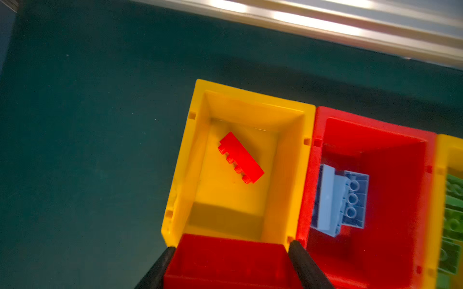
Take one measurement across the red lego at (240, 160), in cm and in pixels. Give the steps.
Physical size ≈ 6.6 cm
Edges: (223, 138), (256, 180)
Size in the image = √((256 - 223)² + (180 - 138)²) = 53 px
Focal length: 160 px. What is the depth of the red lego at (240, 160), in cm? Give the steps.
Distance from the camera = focal length · physical size / size in the image = 160 · 6.6 / 53 = 19.9 cm
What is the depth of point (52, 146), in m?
0.229
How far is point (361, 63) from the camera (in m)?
0.245
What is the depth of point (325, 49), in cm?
24.6
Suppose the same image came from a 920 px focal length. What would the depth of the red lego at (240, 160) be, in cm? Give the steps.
Distance from the camera = focal length · physical size / size in the image = 920 · 6.6 / 53 = 114.6 cm
